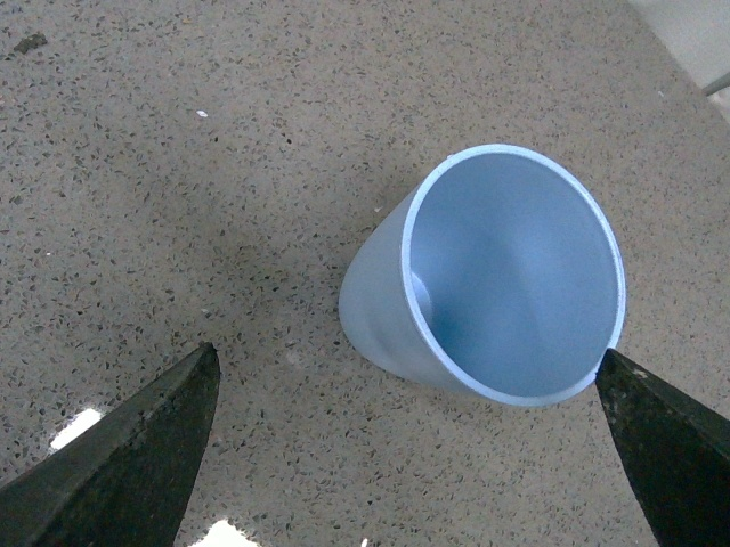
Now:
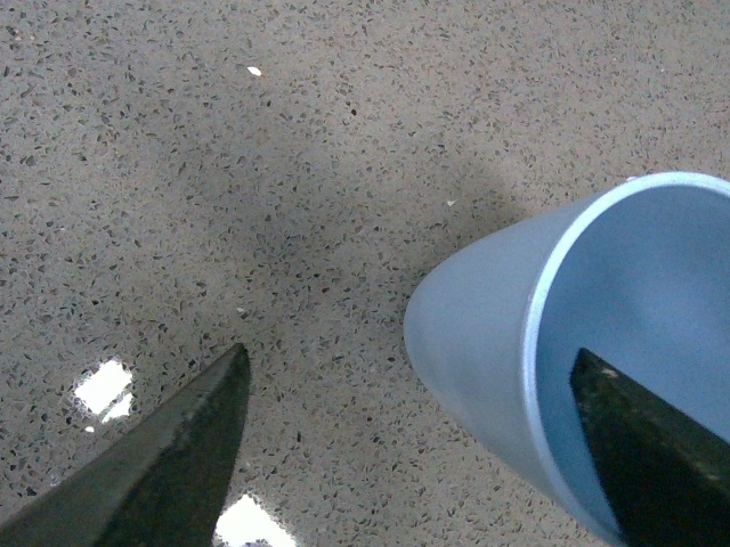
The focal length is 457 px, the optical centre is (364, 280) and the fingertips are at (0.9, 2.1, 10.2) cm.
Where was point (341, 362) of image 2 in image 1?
[294, 348]
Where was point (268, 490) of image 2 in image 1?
[239, 460]
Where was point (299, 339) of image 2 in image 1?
[256, 331]
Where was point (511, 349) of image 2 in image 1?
[401, 305]
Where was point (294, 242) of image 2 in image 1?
[246, 251]
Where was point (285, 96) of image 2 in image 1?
[230, 132]
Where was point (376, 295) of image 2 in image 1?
[320, 290]
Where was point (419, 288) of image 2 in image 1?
[344, 279]
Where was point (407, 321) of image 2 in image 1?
[340, 308]
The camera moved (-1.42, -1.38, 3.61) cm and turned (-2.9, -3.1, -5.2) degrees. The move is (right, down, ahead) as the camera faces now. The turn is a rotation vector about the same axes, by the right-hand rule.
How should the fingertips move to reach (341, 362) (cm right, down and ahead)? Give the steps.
Match in image 1: (294, 348)
Lens distortion: small
Without the rotation = (294, 348) rotated by (2.9, 3.1, 5.2) degrees = (315, 319)
Disparity in y = 319 - 362 = -43 px
Pixels from centre = 319 - 280 = 39 px
Depth = (focal length * move down - pixels from centre * move ahead) / disparity = (457 * (-1.38) - 39 * 3.61) / (-43) = (-630.66 - 140.79) / (-43) = -771.45 / (-43) = 17.9 cm
Right of the camera = (x - centre x) * depth / focal length = (341 - 364) * 17.9 / 457 = -0.9 cm
Down from the camera = (y - centre y) * depth / focal length = (362 - 280) * 17.9 / 457 = 3.2 cm
From the fingertips = (right, down, depth) - fingertips = (-0.9, 3.2, 17.9) - (0.9, 2.1, 10.2) = (-1.8, 1.1, 7.7) cm
Would the fingertips close on that exact spot? no
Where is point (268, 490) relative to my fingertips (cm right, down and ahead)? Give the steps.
Match in image 1: (239, 460)
Lens distortion: small
Without the rotation = (239, 460) rotated by (2.9, 3.1, 5.2) degrees = (253, 421)
Disparity in y = 421 - 490 = -69 px
Pixels from centre = 421 - 280 = 141 px
Depth = (focal length * move down - pixels from centre * move ahead) / disparity = (457 * (-1.38) - 141 * 3.61) / (-69) = (-630.66 - 509.01) / (-69) = -1139.67 / (-69) = 16.5 cm
Right of the camera = (x - centre x) * depth / focal length = (268 - 364) * 16.5 / 457 = -3.5 cm
Down from the camera = (y - centre y) * depth / focal length = (490 - 280) * 16.5 / 457 = 7.6 cm
From the fingertips = (right, down, depth) - fingertips = (-3.5, 7.6, 16.5) - (0.9, 2.1, 10.2) = (-4.4, 5.5, 6.3) cm
Would the fingertips close on that exact spot? no
